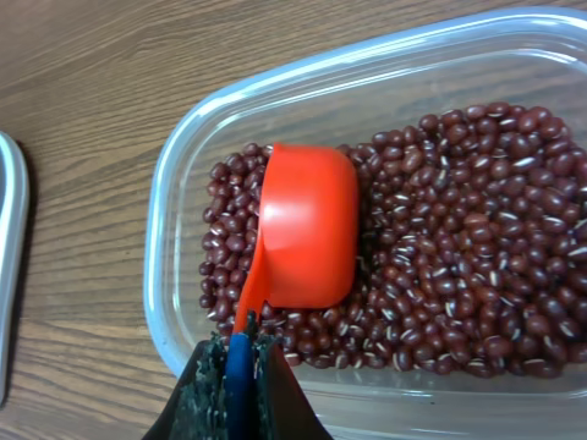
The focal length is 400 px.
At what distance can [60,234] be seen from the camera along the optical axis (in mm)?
273

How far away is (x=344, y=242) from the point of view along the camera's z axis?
135 millimetres

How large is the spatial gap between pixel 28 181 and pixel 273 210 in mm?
273

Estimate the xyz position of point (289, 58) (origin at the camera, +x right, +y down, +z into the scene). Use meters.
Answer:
(-0.003, -0.095, 0.234)

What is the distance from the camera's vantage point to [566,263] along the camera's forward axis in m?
0.127

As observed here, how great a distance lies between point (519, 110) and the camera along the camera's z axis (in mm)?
142

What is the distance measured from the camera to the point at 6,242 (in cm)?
26.3

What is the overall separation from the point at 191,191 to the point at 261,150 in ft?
0.111

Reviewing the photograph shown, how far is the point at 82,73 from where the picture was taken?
0.308 m

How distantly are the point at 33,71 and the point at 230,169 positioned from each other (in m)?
0.294

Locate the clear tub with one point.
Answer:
[169,183]

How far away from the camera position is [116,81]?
28.9 centimetres

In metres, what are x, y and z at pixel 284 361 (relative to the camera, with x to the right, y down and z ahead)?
(-0.002, 0.029, 0.082)

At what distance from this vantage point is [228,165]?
16.8 centimetres

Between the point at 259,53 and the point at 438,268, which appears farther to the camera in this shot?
the point at 259,53

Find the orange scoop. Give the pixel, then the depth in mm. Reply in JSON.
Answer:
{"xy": [306, 238], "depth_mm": 128}

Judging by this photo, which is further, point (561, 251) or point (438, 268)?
point (438, 268)

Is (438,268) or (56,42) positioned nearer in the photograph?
(438,268)

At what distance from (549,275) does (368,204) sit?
64 mm
